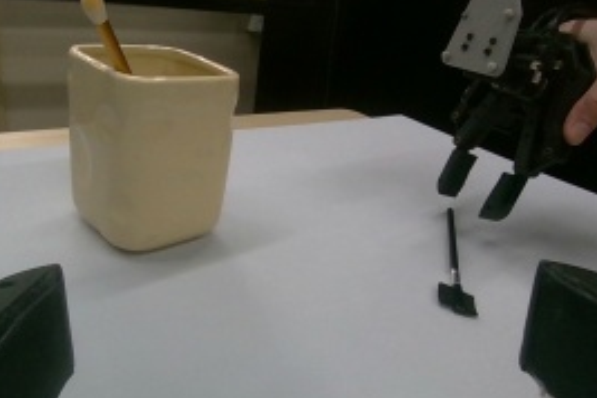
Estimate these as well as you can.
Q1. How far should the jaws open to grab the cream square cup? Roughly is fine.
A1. around 10 cm

